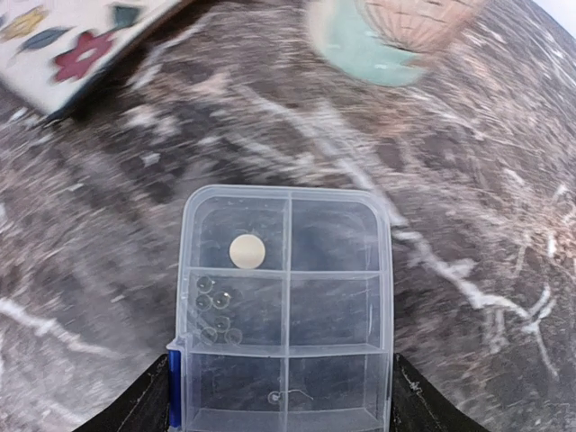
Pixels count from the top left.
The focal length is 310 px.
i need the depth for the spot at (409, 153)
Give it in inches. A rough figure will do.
5 inches, roughly.

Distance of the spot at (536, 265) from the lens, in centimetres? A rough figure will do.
Estimated at 12 centimetres.

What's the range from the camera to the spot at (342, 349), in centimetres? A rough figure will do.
The spot at (342, 349) sits about 10 centimetres away.

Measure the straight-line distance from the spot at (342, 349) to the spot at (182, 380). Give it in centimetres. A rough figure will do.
I'd say 6 centimetres.

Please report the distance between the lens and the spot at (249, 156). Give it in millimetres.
The spot at (249, 156) sits about 121 millimetres away.

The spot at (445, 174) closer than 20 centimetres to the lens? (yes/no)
yes

